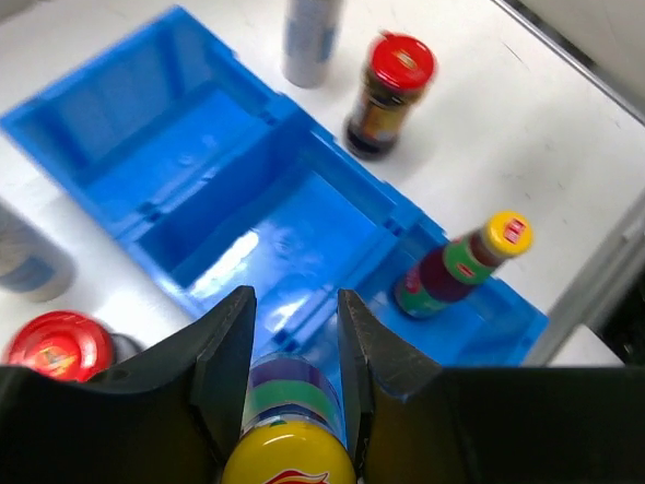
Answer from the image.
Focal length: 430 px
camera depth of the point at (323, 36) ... 47.3 cm
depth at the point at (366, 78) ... 42.4 cm
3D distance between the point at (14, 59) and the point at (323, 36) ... 36.7 cm
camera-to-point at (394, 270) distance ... 47.7 cm
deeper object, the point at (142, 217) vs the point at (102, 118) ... The point at (102, 118)
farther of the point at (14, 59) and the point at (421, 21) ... The point at (421, 21)
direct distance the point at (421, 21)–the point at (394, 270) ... 38.0 cm
